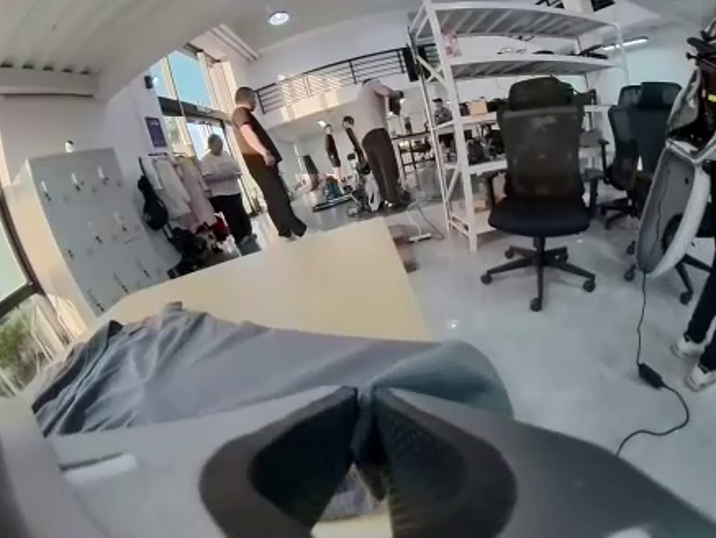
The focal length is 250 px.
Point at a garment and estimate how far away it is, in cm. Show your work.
Pixel: (380, 151)
Endpoints: (372, 130), (396, 203)
Apparent span = √((396 - 372)² + (203 - 130)²) = 77 px
Physical span ≈ 77.3 cm
Distance = focal length × physical span / apparent span = 250 × 77.3 / 77 = 251.0 cm
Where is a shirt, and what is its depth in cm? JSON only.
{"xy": [241, 117], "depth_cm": 186.0}
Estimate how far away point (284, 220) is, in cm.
229.6
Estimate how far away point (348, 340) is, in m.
0.24
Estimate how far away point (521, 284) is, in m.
1.40
